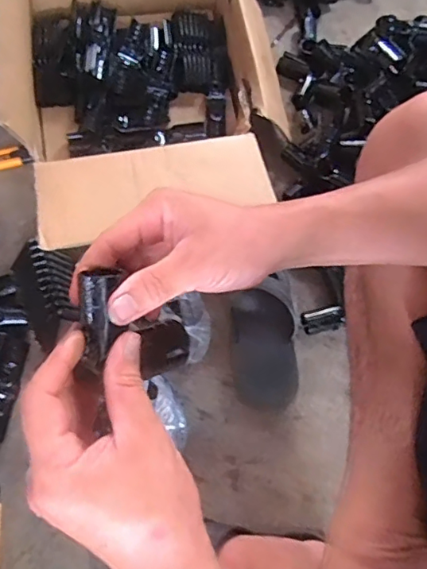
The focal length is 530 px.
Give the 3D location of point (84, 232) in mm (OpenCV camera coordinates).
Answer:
(-156, -63, 626)

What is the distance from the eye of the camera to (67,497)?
285 mm

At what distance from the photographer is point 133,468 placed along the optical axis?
29.9 cm

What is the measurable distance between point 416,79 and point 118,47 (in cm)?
44.0

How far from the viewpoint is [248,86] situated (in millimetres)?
764

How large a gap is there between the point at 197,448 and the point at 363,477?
27.5 centimetres

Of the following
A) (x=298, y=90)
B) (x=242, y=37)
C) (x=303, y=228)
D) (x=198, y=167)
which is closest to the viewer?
(x=303, y=228)

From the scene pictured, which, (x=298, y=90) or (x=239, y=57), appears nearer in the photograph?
(x=239, y=57)

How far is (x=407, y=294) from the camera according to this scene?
0.458 meters

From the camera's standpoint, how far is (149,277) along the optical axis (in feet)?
1.082

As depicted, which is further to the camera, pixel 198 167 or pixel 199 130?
pixel 199 130

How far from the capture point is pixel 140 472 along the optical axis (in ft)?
0.983

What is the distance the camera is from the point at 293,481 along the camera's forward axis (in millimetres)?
717

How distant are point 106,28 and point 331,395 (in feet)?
2.089

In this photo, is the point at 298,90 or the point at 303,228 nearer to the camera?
the point at 303,228

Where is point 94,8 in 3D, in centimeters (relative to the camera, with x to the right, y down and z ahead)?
(-18.9, -43.9, 78.1)

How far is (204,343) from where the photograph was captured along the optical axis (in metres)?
0.720

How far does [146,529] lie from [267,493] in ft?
1.484

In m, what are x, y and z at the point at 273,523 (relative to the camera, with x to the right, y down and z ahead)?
(0.070, 0.290, 0.704)

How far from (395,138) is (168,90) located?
42.5cm

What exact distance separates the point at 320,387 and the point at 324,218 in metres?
0.443

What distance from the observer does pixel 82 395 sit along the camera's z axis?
35.2cm

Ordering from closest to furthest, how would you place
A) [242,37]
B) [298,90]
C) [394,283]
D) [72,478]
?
[72,478], [394,283], [242,37], [298,90]
